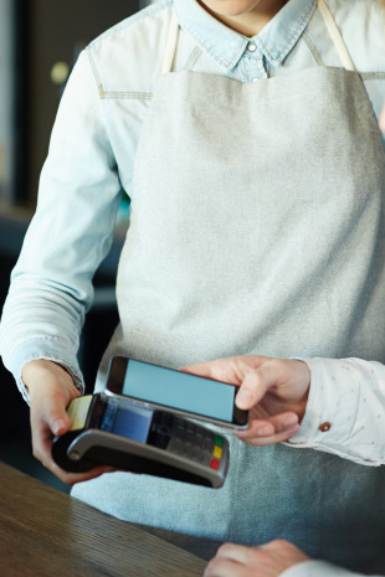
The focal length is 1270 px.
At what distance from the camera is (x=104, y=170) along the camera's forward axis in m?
1.62

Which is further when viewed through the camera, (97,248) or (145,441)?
(97,248)

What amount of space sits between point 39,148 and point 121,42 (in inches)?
185

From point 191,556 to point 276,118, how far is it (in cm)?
54

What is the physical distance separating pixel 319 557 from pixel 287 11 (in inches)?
27.1

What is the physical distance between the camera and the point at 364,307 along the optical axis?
1.58 metres

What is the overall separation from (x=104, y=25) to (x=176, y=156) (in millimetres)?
5045

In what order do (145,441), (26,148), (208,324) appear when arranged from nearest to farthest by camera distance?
(145,441)
(208,324)
(26,148)

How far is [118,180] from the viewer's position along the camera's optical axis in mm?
1660

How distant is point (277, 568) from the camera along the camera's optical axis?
45.0 inches

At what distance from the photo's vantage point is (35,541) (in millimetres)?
1362

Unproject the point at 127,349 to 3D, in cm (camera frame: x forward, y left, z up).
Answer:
(162, 8, -8)

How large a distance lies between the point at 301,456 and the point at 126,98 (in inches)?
19.5

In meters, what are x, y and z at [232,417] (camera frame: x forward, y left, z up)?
(1.26, -0.04, -0.13)

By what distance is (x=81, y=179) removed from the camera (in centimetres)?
161

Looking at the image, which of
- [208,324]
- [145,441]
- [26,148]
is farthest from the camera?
[26,148]

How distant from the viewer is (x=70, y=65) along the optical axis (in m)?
5.42

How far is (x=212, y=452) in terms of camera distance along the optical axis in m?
1.26

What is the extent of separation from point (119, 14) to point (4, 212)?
2.40m

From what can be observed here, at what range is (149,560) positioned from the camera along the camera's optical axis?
4.27 ft

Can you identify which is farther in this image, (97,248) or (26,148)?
(26,148)

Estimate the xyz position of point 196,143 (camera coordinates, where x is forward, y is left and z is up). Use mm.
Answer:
(1529, -5, 176)

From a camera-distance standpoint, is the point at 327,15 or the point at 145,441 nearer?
the point at 145,441
